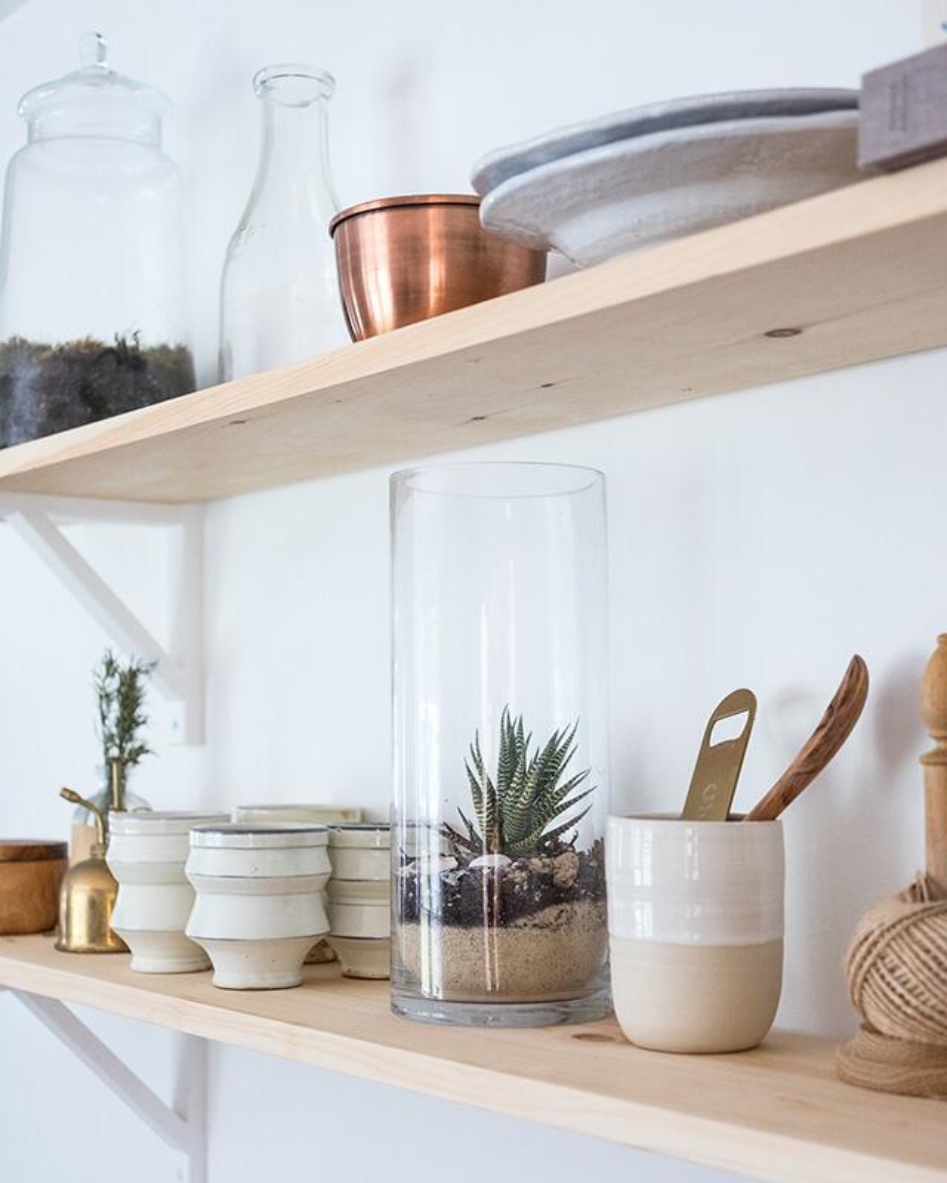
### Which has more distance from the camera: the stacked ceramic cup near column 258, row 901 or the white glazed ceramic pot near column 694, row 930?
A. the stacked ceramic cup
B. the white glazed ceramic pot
A

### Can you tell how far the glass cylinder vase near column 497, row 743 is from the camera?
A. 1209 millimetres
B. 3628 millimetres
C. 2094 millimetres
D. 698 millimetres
A

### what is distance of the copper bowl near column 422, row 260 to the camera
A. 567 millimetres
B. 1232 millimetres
B

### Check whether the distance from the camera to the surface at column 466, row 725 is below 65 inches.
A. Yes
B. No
A

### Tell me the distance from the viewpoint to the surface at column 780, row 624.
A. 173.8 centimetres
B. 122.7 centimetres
B

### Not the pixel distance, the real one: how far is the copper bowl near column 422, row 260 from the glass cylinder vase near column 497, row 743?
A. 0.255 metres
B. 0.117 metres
A

